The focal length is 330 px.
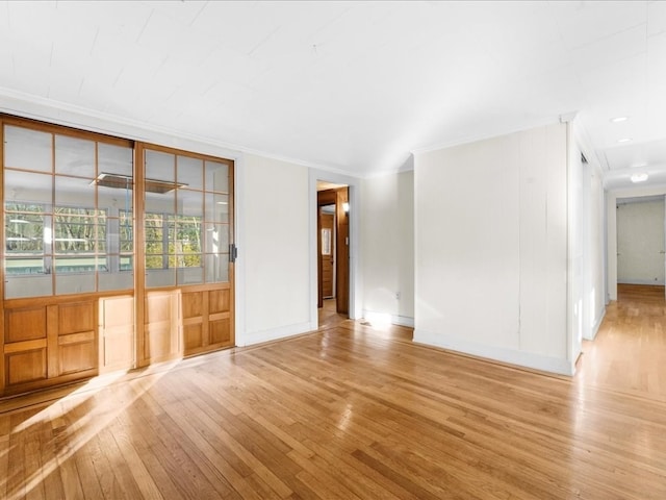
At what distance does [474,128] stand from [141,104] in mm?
3332

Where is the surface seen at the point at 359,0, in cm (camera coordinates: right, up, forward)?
(14, 129, 173)

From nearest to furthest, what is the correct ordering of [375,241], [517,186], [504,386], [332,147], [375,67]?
[375,67] → [504,386] → [517,186] → [332,147] → [375,241]

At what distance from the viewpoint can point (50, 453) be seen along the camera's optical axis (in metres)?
2.07

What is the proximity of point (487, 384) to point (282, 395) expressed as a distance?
188cm

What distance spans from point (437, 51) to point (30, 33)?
2.51 metres

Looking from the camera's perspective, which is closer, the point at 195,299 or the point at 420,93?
the point at 420,93

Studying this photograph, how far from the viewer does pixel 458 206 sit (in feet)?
13.4

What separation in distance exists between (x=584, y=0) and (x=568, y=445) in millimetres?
2594

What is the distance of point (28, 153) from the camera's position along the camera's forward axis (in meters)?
2.97

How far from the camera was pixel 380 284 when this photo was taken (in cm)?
566

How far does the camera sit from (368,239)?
5805mm

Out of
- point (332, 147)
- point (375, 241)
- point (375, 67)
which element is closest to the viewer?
point (375, 67)

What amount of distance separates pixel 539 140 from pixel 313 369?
335 cm

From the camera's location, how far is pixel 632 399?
2789 mm

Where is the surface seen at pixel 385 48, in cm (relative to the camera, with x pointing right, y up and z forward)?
(34, 129, 214)

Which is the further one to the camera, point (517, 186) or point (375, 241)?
point (375, 241)

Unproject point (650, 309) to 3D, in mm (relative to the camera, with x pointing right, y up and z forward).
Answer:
(6166, -1160, 6461)

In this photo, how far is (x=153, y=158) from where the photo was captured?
3.67m

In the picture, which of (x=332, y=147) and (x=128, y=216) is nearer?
(x=128, y=216)

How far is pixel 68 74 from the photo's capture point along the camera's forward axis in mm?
2479

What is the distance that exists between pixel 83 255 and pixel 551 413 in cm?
432

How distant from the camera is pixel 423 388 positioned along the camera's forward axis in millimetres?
3016
